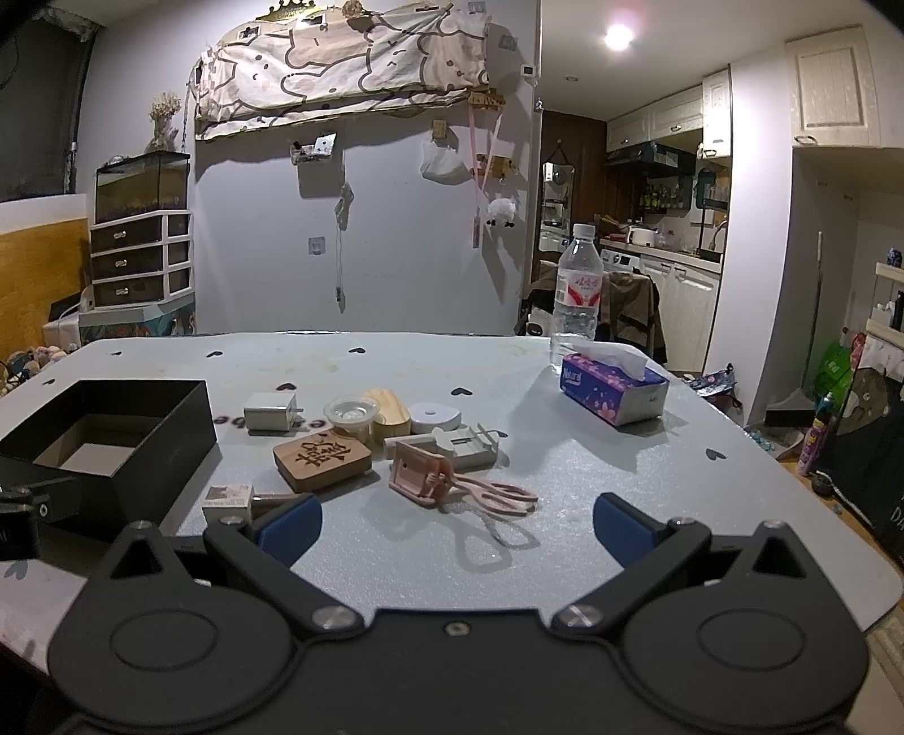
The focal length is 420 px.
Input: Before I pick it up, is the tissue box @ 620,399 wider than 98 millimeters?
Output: No.
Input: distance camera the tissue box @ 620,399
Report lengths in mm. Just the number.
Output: 459
